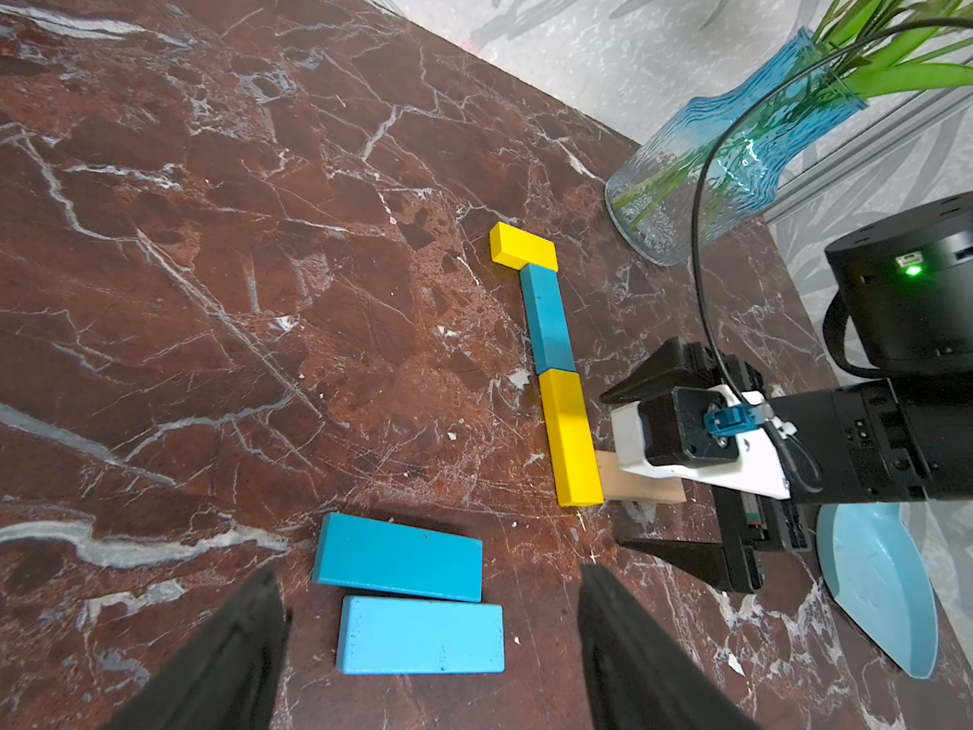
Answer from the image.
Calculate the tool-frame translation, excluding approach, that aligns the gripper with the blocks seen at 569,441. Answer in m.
Right 0.100 m; down 0.105 m

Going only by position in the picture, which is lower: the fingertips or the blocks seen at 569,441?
The fingertips

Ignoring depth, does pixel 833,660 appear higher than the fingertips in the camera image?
No

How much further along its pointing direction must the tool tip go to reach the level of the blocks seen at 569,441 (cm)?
17.9 cm

